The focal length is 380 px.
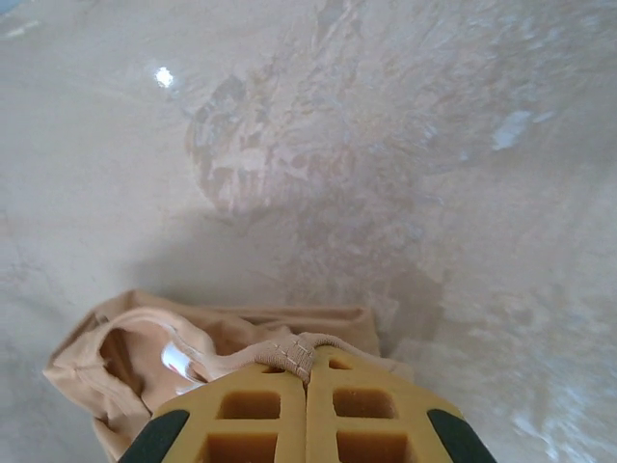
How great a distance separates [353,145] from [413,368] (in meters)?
0.102

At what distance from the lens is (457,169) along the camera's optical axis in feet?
0.490

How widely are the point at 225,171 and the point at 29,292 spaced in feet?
0.935

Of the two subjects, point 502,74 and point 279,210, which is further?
point 279,210

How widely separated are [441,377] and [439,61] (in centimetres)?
12.9

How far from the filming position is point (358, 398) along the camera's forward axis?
0.240 feet

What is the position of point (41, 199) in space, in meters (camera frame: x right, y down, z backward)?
(-0.242, -0.027, -0.345)

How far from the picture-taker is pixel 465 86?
0.146 metres

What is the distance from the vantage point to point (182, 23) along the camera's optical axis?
232 millimetres

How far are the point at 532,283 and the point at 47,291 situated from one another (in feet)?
1.261

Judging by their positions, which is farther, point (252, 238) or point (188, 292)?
point (188, 292)

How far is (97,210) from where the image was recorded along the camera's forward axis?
293mm

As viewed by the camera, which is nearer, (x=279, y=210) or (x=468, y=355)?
(x=468, y=355)

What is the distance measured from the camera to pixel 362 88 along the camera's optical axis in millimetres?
170

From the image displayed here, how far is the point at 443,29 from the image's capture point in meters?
0.149

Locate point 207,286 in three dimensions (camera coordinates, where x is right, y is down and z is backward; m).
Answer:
(-0.060, 0.035, -0.230)

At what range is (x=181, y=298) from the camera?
0.798 feet

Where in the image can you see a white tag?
[176, 359]
